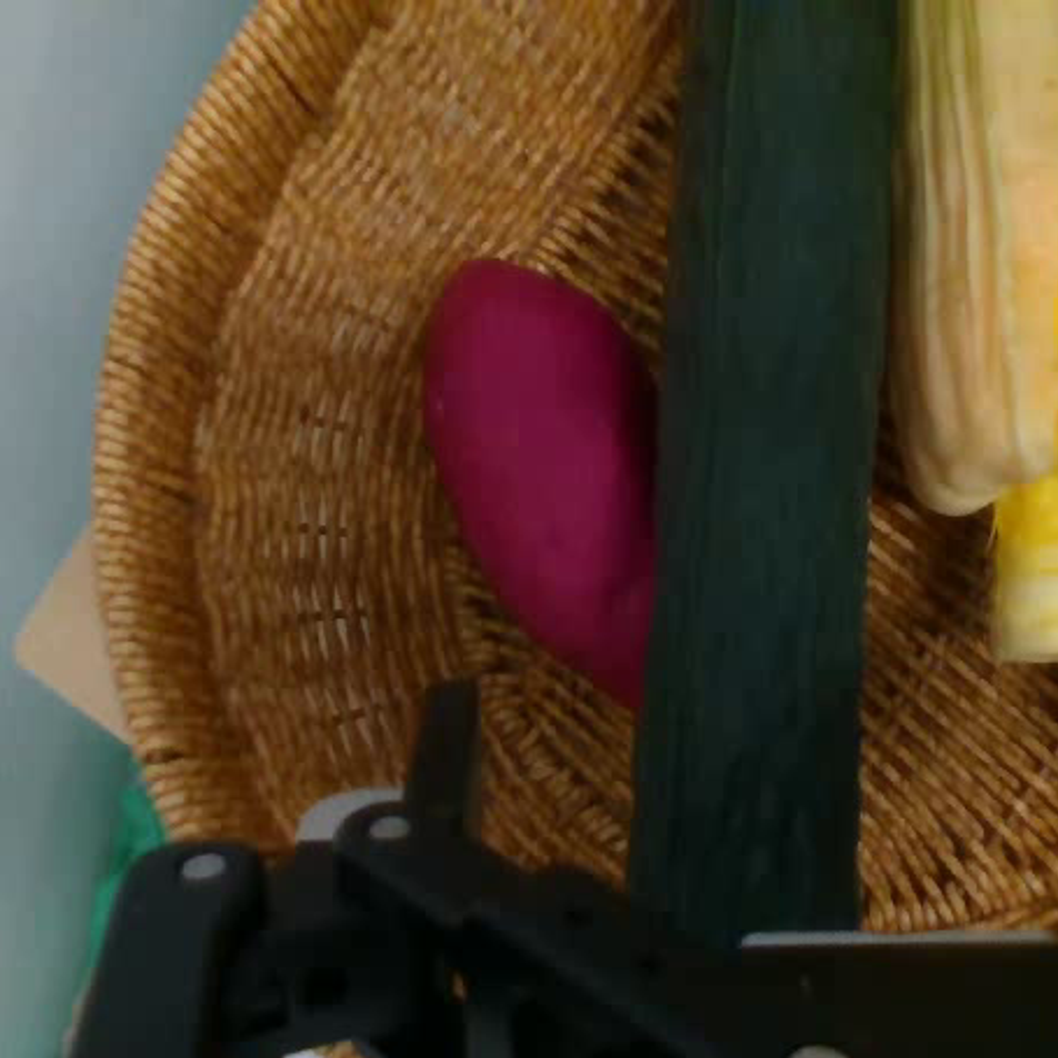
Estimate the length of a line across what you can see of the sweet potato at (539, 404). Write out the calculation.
Actual size: about 7.1 cm
Endpoints: (539, 273), (539, 640)
Size in pixels = 640 - 273 = 367 px
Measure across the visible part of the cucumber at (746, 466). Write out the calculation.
Actual size: about 3.5 cm
Endpoints: (662, 463), (871, 472)
Size in pixels = sqrt((871 - 662)^2 + (472 - 463)^2) = 209 px
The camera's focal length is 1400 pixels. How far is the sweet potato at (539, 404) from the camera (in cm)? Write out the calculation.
Depth = focal length * actual size / size in pixels = 1400 * 7.1 / 367 = 27.1 cm
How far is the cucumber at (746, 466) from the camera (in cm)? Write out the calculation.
Depth = focal length * actual size / size in pixels = 1400 * 3.5 / 209 = 23.4 cm
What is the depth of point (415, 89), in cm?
28.1
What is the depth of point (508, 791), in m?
0.300
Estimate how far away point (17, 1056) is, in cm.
58.2
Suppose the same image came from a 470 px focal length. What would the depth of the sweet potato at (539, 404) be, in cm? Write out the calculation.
Depth = focal length * actual size / size in pixels = 470 * 7.1 / 367 = 9.1 cm
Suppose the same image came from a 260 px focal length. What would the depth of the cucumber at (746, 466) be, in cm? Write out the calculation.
Depth = focal length * actual size / size in pixels = 260 * 3.5 / 209 = 4.4 cm
